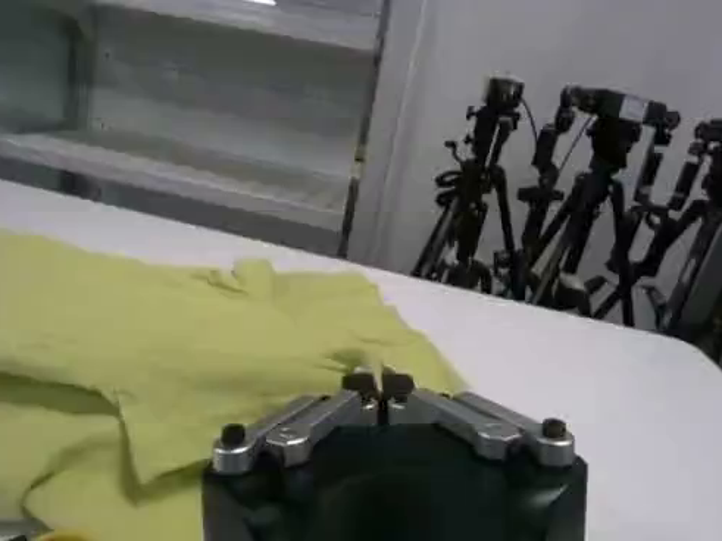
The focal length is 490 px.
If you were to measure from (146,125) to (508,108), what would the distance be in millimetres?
1048

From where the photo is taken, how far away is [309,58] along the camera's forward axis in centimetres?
131.2

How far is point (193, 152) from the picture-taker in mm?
1341

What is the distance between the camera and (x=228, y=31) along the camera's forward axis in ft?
4.36

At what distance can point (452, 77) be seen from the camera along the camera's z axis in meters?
1.44

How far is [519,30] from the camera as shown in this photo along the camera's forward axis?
1.39 metres

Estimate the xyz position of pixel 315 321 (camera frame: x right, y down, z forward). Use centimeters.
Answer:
(-3.9, 4.3, 41.3)

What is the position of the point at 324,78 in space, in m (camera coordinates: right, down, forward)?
(-0.100, -0.515, 1.320)

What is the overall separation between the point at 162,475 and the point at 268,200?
86.2cm

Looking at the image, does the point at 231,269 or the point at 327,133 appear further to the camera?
the point at 327,133

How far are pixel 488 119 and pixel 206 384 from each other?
89.2 centimetres

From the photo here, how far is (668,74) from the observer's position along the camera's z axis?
4.491 feet

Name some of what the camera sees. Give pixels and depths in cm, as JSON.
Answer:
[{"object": "sleeve", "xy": [333, 318], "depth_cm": 42.1}]

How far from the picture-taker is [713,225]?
3.422 feet

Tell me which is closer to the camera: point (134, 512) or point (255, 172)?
point (134, 512)

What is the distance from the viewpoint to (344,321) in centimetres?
42.2

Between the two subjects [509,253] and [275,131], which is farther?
[275,131]

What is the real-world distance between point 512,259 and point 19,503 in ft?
3.41
